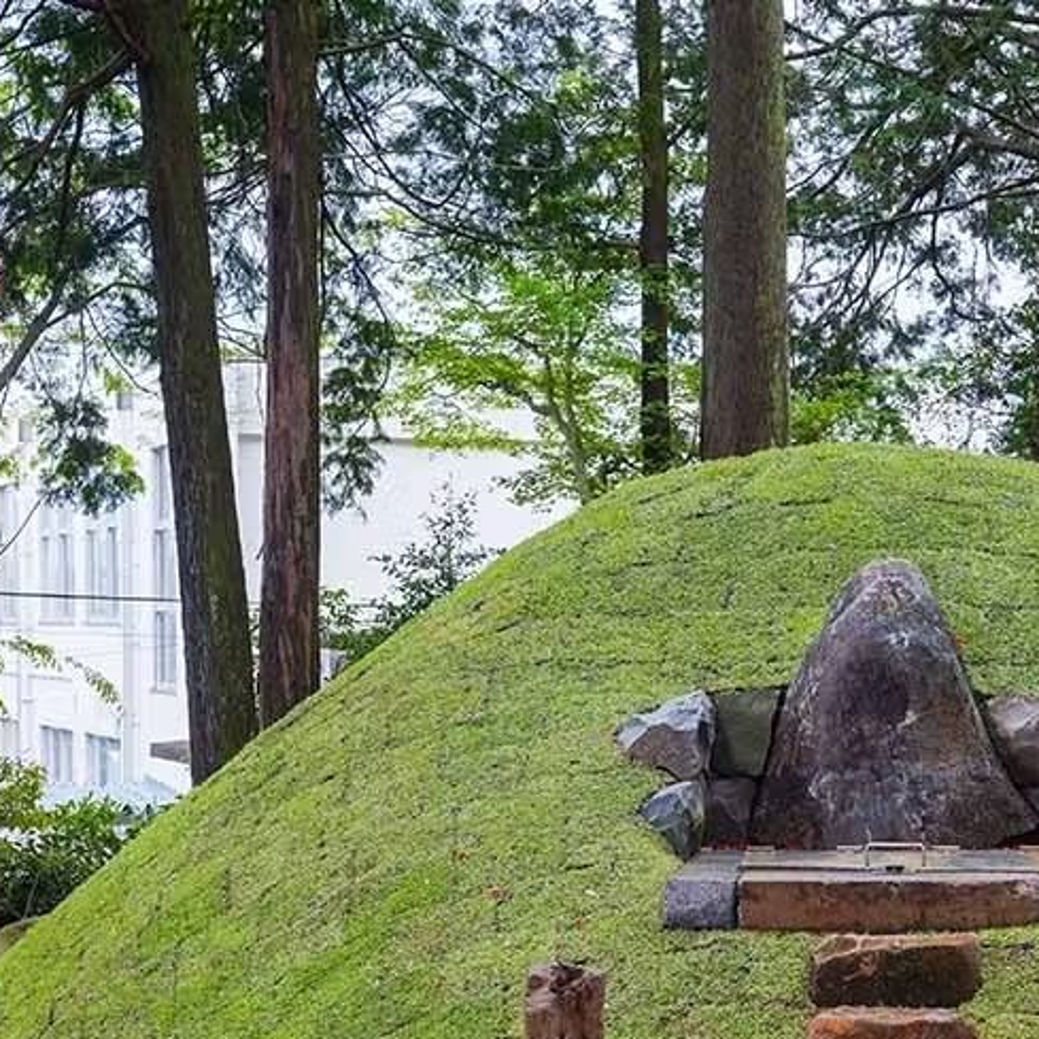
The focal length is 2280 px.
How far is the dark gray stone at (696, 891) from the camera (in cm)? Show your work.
Edge pixels: (702, 851), (702, 931)
Real span ≈ 25.8 cm
Span in the image = 931 − 851 = 80 px
Depth = focal length × real span / span in the image = 2280 × 25.8 / 80 = 735.3 cm
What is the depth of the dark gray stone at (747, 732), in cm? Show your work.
Edge pixels: (749, 687), (749, 778)
Real span ≈ 35.3 cm
Span in the image = 778 − 687 = 91 px
Depth = focal length × real span / span in the image = 2280 × 35.3 / 91 = 884.4 cm
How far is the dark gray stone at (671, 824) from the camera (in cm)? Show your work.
Edge pixels: (682, 780), (682, 860)
Real span ≈ 28.7 cm
Span in the image = 860 − 780 = 80 px
Depth = focal length × real span / span in the image = 2280 × 28.7 / 80 = 818.0 cm
